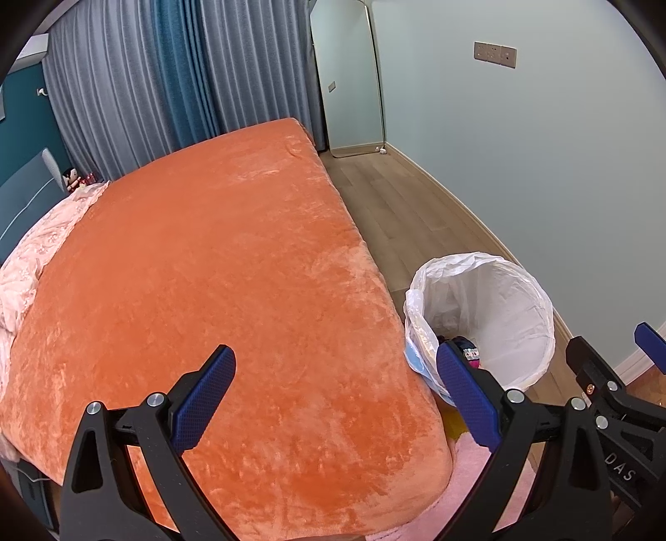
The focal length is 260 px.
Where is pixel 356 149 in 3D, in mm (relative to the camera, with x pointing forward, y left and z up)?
(2044, -198, 1048)

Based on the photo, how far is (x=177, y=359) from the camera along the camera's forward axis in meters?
0.354

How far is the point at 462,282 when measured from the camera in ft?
1.388

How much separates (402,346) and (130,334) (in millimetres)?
518

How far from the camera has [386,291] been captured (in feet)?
1.443

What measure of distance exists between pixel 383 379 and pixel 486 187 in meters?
1.163

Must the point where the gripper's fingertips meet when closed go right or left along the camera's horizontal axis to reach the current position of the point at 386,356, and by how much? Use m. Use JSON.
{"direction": "right", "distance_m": 0.073}

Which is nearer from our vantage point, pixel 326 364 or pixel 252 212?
pixel 326 364

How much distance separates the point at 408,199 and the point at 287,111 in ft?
3.890

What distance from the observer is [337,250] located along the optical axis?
0.497m

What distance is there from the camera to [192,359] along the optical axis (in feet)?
1.163

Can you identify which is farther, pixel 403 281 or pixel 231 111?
pixel 231 111

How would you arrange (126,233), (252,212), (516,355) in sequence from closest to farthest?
(516,355), (252,212), (126,233)

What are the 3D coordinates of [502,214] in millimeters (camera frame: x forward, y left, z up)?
(1010, -799, 263)

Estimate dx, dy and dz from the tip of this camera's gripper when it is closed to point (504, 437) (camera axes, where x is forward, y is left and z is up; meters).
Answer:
(-0.082, -0.048, -0.012)

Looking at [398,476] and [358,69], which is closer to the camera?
[398,476]

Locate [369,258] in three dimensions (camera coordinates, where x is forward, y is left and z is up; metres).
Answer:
(0.496, -0.070, 0.022)

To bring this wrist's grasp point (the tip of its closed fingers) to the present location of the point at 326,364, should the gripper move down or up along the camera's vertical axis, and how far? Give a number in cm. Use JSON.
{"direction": "down", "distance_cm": 9.5}

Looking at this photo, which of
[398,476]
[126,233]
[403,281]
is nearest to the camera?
[398,476]

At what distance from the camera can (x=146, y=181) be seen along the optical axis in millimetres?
1020

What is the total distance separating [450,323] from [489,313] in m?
0.091

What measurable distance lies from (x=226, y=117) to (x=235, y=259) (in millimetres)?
1731

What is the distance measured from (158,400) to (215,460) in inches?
11.42

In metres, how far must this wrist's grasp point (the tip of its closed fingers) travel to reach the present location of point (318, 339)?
0.243

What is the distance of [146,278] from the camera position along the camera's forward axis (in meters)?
0.503

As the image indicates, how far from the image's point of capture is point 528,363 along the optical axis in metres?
0.310

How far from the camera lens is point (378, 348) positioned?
346 mm
